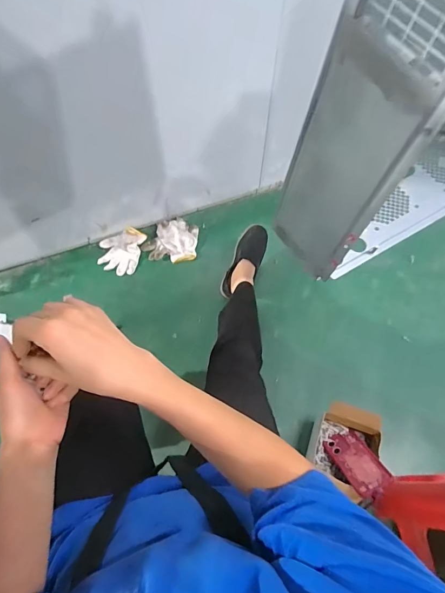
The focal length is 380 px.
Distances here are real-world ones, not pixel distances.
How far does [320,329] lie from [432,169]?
0.663 m

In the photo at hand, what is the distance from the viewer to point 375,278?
1.245 m

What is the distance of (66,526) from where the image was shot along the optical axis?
0.452 meters

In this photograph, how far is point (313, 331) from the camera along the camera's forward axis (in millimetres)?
1170

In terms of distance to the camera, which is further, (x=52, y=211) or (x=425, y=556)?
(x=52, y=211)

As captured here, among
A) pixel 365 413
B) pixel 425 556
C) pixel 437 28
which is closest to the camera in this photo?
pixel 437 28

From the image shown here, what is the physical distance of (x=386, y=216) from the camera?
1.754ft

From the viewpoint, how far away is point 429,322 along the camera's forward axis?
1.200 metres

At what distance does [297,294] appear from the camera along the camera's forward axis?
1.218 m

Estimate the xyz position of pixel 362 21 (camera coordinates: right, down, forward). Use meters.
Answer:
(0.094, -0.186, 0.275)

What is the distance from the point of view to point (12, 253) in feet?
3.945

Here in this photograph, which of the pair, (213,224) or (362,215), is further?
(213,224)

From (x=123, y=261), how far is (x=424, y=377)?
0.992m

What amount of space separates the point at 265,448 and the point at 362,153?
27.8 centimetres

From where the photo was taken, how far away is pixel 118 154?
1.114 meters

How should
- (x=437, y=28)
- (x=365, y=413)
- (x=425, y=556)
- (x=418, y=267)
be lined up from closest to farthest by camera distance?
(x=437, y=28) < (x=425, y=556) < (x=365, y=413) < (x=418, y=267)

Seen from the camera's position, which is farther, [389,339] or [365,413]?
[389,339]

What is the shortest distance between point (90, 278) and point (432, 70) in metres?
1.129

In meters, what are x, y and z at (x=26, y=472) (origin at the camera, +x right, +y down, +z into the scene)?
(-0.183, 0.164, 0.336)

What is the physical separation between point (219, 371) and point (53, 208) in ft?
2.445

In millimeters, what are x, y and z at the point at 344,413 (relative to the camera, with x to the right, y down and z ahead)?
(289, 282, 920)

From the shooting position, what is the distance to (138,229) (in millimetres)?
1320

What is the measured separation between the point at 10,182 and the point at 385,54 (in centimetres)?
100.5
